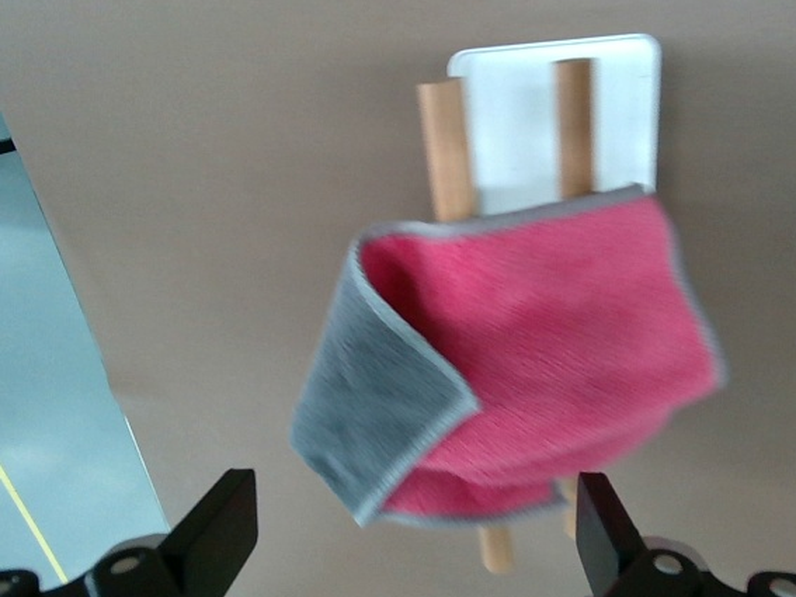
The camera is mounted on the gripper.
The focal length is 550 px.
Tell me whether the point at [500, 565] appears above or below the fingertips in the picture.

Below

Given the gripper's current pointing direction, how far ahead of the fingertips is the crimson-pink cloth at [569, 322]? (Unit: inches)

1.5 inches

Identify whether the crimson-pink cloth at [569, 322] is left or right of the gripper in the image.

Right

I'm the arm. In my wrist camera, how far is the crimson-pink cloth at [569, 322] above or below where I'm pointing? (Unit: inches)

1.7 inches up

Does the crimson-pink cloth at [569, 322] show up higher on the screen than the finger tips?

Yes

